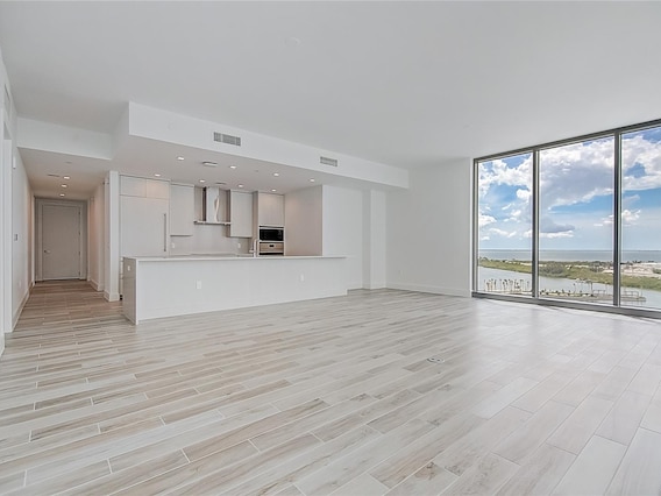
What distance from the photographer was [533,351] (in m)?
3.64

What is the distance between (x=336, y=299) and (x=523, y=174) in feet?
14.8

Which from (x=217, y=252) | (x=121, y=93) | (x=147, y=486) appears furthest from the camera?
(x=217, y=252)

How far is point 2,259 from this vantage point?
3944 millimetres

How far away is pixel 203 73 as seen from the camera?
151 inches

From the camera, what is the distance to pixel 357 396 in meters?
2.53

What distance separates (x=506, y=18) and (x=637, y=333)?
13.5 ft

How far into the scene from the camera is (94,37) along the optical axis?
3.19m

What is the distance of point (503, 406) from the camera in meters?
2.36

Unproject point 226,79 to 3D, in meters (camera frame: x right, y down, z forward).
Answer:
(-1.18, -1.91, 3.97)

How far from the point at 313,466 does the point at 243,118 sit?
468 centimetres

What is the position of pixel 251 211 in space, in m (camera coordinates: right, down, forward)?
(-2.10, -0.98, 9.34)

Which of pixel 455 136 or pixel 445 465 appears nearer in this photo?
pixel 445 465

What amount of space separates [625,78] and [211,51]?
454 centimetres

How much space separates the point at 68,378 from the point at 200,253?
20.2ft

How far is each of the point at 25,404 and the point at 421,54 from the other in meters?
4.34

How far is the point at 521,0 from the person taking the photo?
8.82 ft

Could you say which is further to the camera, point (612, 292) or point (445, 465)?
point (612, 292)

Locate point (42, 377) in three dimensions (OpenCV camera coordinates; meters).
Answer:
(-2.38, 1.07, 2.90)

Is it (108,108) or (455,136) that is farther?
(455,136)

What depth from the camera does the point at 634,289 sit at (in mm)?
5517

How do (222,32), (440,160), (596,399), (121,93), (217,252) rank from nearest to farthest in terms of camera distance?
(596,399), (222,32), (121,93), (440,160), (217,252)

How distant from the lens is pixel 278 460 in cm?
176
